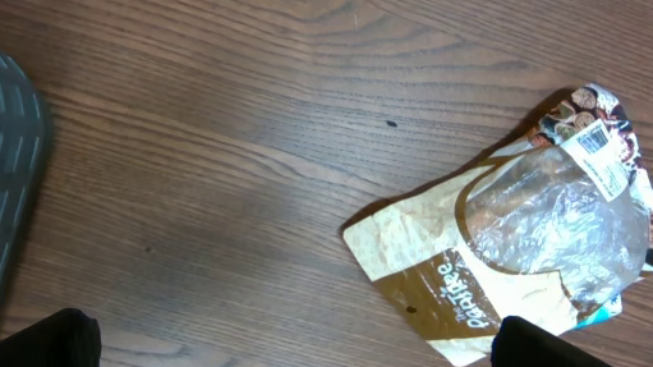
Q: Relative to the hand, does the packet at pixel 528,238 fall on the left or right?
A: right
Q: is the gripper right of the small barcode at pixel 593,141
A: no
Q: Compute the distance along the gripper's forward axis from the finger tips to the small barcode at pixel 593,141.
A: 0.200 m
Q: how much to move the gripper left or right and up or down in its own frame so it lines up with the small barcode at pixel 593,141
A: 0.208 m right; 0.024 m down
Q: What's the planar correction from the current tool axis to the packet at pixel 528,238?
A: 0.160 m right; 0.082 m down
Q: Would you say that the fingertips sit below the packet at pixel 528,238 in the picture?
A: yes
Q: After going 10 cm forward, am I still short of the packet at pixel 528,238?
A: yes
